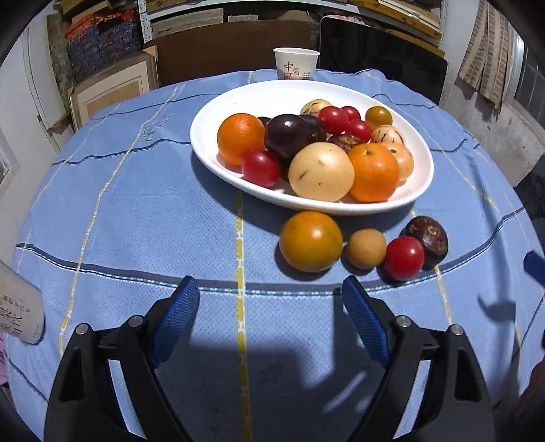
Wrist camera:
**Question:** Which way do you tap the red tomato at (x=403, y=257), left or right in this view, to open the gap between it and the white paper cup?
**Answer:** right

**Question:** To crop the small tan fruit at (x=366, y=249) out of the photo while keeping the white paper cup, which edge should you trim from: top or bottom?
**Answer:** bottom

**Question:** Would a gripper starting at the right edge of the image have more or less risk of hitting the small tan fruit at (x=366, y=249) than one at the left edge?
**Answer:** more

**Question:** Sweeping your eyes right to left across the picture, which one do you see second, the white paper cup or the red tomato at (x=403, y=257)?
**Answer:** the white paper cup

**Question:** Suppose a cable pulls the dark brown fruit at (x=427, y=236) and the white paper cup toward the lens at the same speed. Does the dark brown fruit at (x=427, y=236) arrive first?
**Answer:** yes

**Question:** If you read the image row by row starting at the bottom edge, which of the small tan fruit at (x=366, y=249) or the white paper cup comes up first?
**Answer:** the small tan fruit

